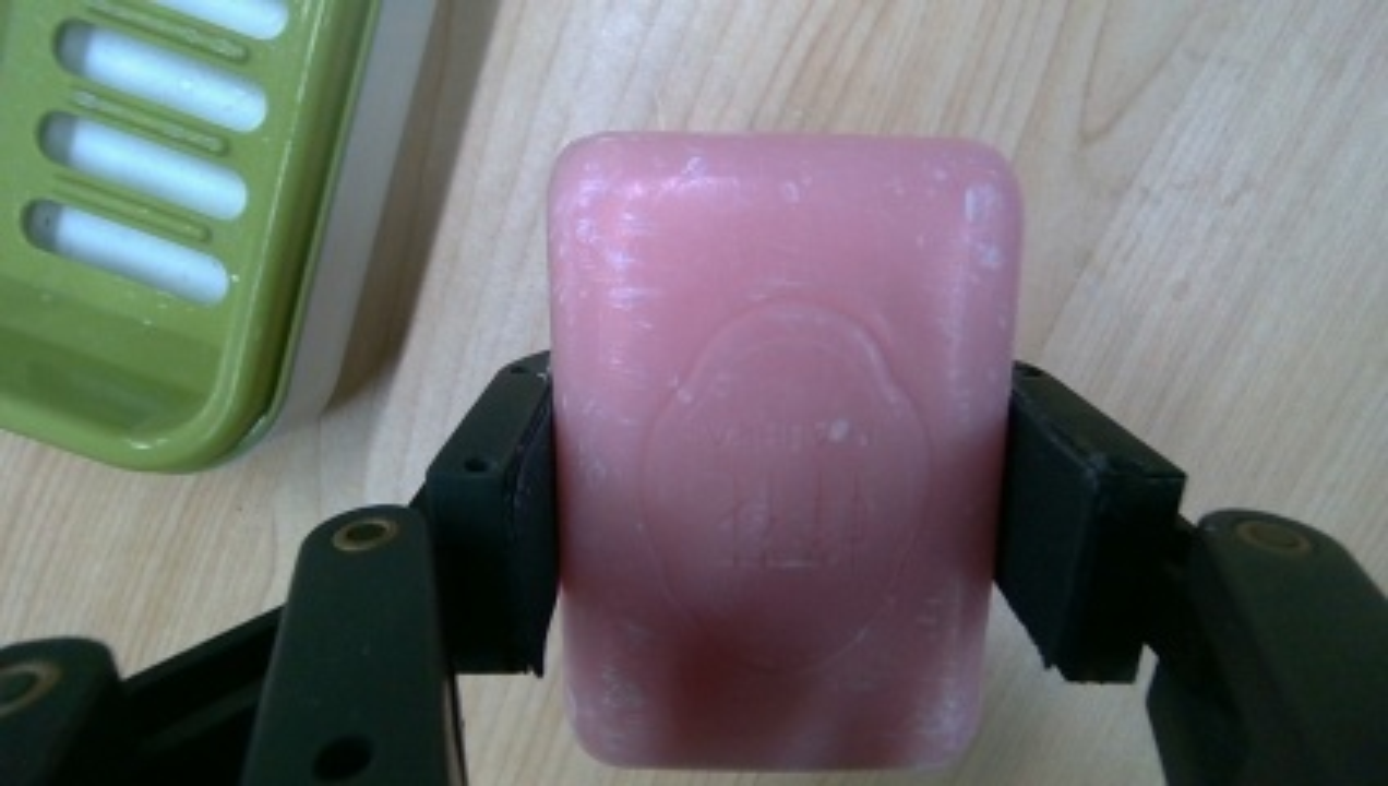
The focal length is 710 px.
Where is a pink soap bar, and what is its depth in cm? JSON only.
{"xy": [784, 270], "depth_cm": 6.6}
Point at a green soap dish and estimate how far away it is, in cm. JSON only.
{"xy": [204, 116], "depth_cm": 13.4}
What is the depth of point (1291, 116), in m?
0.135
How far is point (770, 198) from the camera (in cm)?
6.5
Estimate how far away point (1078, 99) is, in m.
0.136
